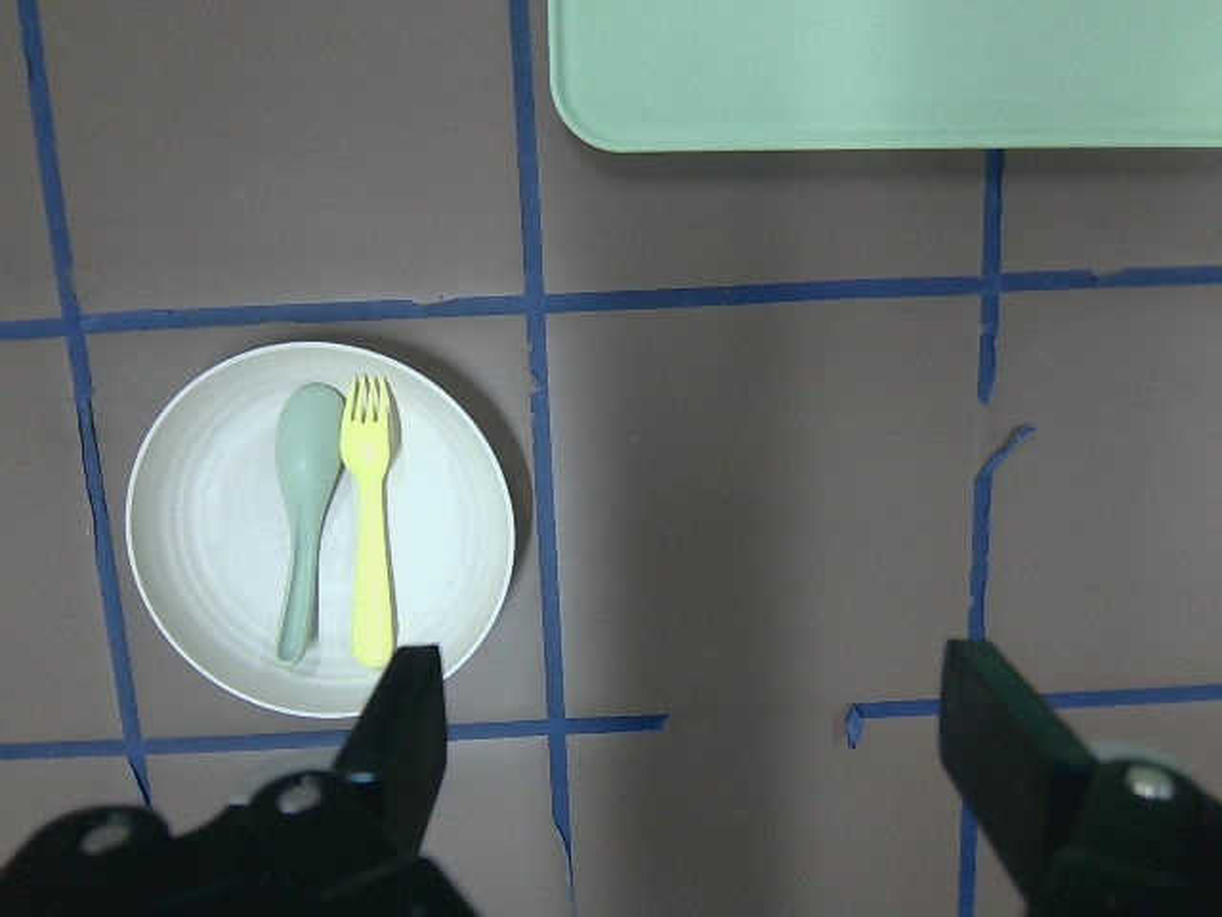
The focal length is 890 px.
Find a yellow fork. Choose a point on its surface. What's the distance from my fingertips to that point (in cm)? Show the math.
Where the fingertips would meet: at (690, 672), depth ≈ 15.9 cm
Yellow fork: at (373, 554), depth ≈ 48.1 cm
Ahead = object depth - fingertip depth = 48.1 - 15.9 = 32.2 cm
Right of the fingertips ≈ -14.8 cm
Down from the fingertips ≈ 1.5 cm
Distance = √(ahead² + right² + down²) = √(32.2² + (-14.8)² + 1.5²) = 35.5 cm
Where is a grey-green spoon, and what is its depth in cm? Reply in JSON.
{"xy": [302, 518], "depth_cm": 47.8}
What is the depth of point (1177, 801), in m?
0.10
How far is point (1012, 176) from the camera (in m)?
0.46
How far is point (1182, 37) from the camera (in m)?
0.45
